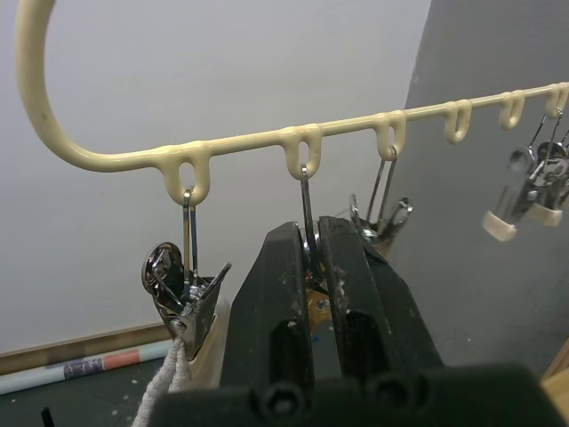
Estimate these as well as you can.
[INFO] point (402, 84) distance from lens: 89.8 cm.
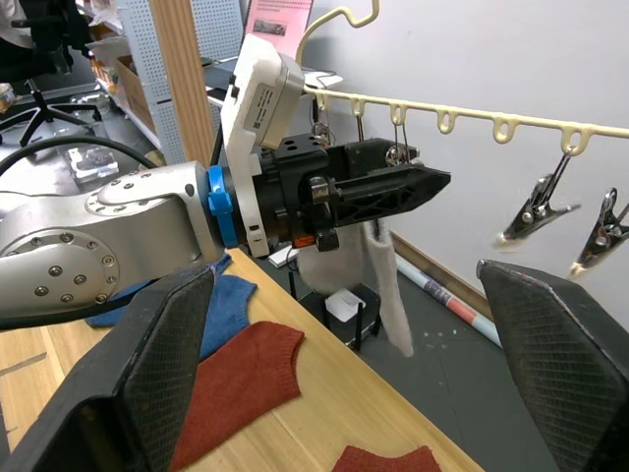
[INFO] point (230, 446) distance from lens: 31.8 cm.
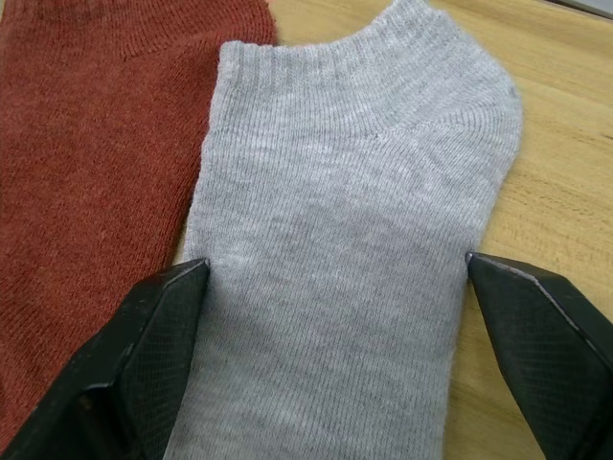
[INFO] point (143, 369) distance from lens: 6.3 cm.
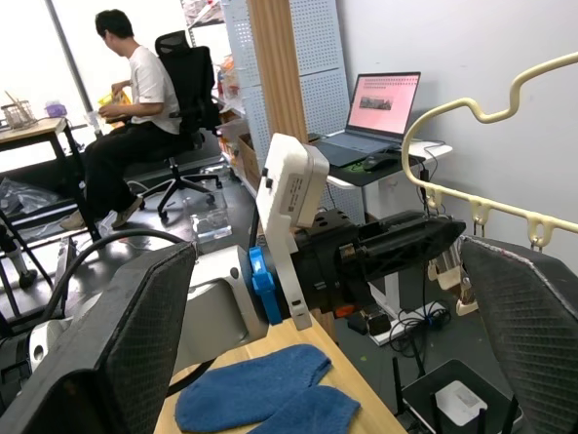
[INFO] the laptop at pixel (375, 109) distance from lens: 137.8 cm.
